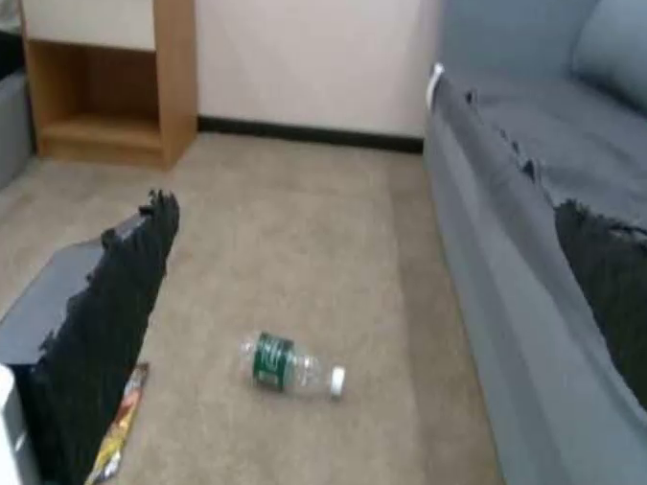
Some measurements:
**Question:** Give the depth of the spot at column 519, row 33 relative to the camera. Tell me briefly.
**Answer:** It's about 53.0 inches away.

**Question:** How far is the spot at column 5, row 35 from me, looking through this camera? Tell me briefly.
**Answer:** Approximately 50.9 inches.

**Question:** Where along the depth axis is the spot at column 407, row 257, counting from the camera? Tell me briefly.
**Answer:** The spot at column 407, row 257 sits about 44.5 inches away.

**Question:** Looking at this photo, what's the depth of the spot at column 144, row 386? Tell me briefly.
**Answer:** The camera is 30.2 inches from the spot at column 144, row 386.

